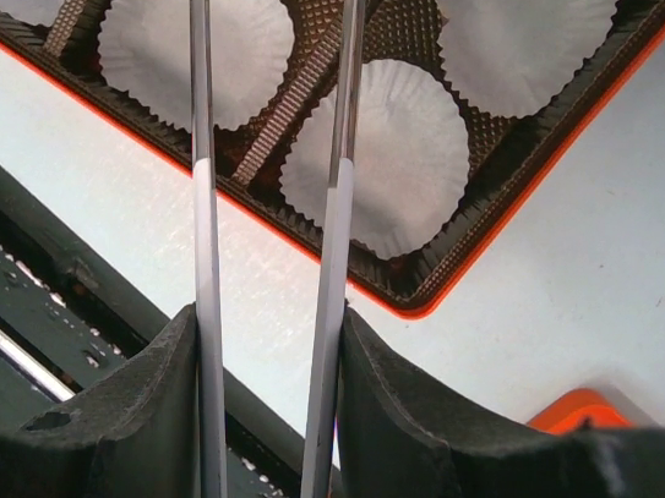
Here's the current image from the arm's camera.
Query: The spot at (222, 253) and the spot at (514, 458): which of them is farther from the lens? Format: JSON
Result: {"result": "spot at (222, 253)"}
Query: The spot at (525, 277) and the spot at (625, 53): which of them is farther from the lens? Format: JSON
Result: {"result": "spot at (525, 277)"}
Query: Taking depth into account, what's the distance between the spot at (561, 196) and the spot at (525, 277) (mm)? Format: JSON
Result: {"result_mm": 47}
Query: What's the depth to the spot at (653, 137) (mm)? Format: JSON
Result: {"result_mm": 283}
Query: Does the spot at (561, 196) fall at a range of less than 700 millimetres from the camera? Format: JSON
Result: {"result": true}
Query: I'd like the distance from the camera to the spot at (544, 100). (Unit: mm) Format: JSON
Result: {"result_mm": 255}
